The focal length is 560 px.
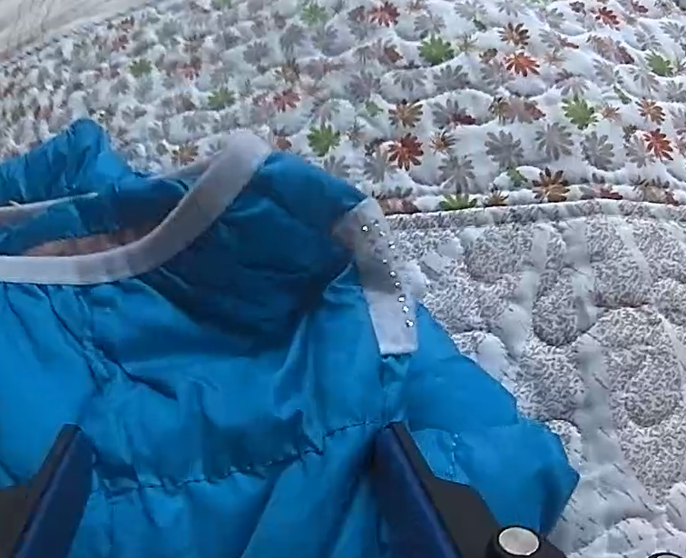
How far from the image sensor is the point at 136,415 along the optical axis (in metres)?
0.151

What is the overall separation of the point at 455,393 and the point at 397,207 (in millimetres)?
79

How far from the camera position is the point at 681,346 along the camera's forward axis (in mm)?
158

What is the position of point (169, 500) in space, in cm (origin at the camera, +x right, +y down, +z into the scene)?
(-4.5, 6.0, 13.7)

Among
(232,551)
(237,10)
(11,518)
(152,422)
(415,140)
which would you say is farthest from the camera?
(237,10)

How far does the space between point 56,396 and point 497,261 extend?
0.498 ft

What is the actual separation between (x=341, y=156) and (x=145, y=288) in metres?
0.088

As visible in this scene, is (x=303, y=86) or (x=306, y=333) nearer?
(x=306, y=333)

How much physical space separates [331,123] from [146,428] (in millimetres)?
134

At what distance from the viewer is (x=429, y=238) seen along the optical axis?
19.0 centimetres

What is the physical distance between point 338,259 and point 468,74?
0.097 m

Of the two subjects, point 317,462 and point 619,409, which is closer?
point 317,462

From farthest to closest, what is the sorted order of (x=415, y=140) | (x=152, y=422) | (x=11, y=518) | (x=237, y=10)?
(x=237, y=10), (x=415, y=140), (x=152, y=422), (x=11, y=518)

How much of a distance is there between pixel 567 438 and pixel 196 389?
11.4 centimetres

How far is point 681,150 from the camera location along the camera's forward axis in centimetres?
18.1

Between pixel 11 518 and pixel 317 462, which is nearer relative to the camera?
pixel 11 518

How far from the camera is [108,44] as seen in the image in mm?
278

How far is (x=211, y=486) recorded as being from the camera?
5.41 inches

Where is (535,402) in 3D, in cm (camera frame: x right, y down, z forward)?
(6.1, 3.7, 16.4)

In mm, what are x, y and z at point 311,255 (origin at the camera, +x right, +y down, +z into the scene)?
(-9, -7, 161)

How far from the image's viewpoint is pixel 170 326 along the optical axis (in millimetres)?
168

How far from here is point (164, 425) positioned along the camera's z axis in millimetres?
147

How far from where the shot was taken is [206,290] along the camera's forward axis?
6.61 inches
